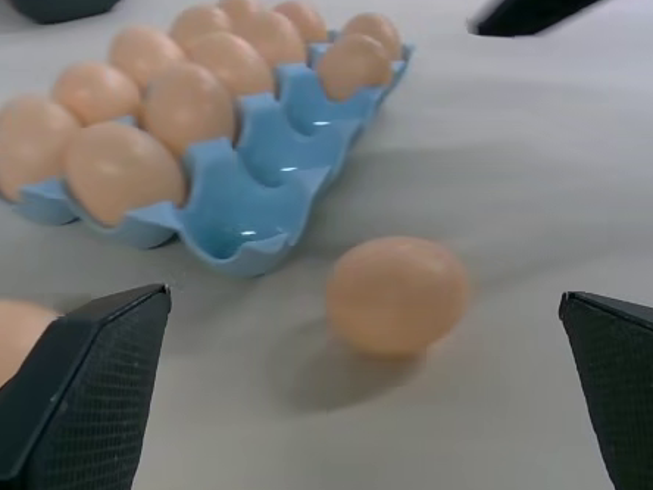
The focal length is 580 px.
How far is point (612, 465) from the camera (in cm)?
8.5
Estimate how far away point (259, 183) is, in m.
0.252
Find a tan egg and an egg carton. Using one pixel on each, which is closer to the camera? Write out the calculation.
Tan egg: pixel (396, 290), depth ≈ 18.2 cm
Egg carton: pixel (256, 189), depth ≈ 23.5 cm
Comparison: 18.2 < 23.5
Closer: tan egg
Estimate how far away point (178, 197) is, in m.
0.223
